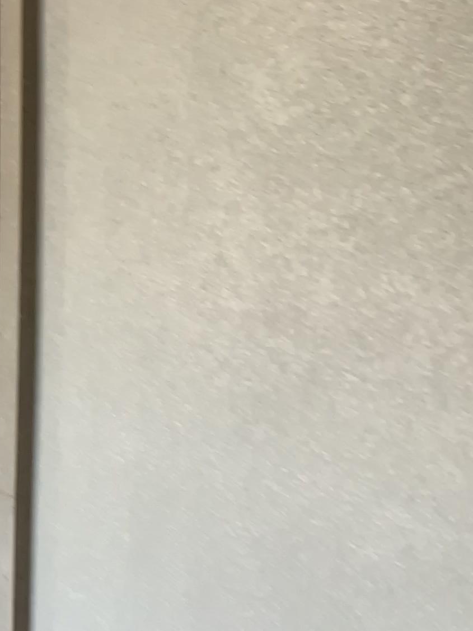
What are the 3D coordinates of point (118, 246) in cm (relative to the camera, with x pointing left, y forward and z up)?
(22, 170, 13)

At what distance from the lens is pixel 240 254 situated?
1559 millimetres

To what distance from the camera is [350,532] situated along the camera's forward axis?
151cm

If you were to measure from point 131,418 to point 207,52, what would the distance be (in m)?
0.69

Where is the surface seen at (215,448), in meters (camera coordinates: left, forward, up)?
(0.04, 1.63, -0.24)

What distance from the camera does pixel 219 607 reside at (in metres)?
1.67

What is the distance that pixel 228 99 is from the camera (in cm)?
153

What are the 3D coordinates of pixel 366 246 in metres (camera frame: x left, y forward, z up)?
(-0.21, 1.43, 0.11)

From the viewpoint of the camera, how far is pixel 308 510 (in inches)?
60.8

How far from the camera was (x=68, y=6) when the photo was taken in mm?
1695

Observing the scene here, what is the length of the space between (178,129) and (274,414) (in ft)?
1.74

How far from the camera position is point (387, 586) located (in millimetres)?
1479

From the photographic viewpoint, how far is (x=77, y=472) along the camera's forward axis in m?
1.83

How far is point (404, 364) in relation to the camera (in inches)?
55.9

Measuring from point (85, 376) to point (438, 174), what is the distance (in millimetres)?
812
